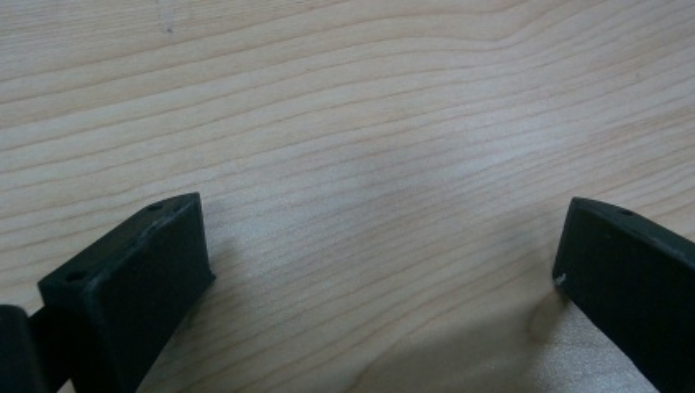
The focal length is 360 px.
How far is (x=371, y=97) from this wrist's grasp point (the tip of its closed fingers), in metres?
0.042

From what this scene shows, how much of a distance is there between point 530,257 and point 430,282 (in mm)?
29

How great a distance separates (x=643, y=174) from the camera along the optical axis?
11.0 centimetres

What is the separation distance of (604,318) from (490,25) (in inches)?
4.34

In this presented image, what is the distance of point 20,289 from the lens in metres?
0.094

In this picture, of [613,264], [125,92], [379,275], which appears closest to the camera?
[613,264]

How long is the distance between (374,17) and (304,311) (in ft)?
0.363

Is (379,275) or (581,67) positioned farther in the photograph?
(581,67)

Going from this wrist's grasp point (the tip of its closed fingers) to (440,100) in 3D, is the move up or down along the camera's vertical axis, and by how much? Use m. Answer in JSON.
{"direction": "up", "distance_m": 0.040}

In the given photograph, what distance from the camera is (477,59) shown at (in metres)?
0.128

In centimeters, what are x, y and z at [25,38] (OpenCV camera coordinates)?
(-11.9, -5.9, 13.1)

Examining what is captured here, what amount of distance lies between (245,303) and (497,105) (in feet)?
0.331

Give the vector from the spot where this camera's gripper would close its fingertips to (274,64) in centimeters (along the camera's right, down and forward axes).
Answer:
(-3.6, -5.5, 1.3)

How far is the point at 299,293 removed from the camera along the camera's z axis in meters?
0.094

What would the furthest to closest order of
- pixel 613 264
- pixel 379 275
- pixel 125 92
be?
pixel 125 92
pixel 379 275
pixel 613 264

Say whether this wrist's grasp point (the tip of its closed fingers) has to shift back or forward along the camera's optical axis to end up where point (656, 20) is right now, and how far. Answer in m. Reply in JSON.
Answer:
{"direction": "forward", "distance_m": 0.024}

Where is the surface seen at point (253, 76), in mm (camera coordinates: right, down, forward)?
(-33, -42, 124)

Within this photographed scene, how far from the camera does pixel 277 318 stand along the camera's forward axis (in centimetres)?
9.1

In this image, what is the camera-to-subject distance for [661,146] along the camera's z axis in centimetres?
11.4

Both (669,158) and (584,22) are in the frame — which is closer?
(669,158)

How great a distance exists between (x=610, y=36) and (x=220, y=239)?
0.157 meters

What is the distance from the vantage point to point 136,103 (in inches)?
4.69

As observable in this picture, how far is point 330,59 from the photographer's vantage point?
12.7 cm

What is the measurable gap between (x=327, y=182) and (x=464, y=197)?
0.041 metres

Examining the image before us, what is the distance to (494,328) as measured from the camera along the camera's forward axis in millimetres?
91

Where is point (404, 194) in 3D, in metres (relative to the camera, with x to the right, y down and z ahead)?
(0.017, -0.001, 0.106)

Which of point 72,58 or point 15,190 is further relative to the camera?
point 72,58
